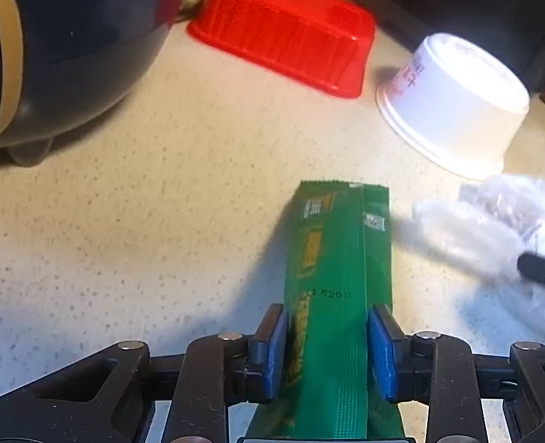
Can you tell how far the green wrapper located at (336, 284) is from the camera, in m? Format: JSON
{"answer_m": 0.160}
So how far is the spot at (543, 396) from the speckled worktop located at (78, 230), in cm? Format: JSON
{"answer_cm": 21.1}
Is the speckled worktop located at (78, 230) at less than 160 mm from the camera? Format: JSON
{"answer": false}
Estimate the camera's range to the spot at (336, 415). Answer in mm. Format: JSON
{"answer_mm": 116}
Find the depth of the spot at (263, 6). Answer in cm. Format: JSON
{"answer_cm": 34.4}
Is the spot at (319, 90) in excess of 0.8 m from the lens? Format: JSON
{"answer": false}
